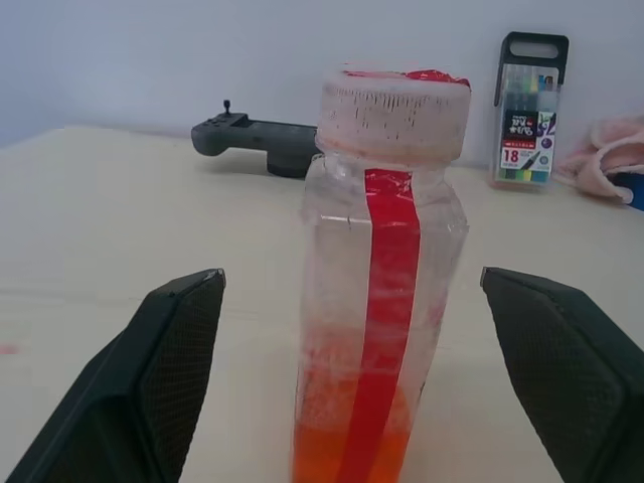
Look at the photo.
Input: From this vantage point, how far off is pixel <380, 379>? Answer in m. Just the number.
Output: 0.112
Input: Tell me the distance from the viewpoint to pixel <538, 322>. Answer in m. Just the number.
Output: 0.077
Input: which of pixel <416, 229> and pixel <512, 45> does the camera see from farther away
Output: pixel <512, 45>
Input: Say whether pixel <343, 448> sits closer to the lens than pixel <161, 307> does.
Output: No.
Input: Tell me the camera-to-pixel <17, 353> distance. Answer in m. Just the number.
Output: 0.210
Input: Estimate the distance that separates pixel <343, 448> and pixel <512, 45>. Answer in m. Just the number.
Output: 0.541
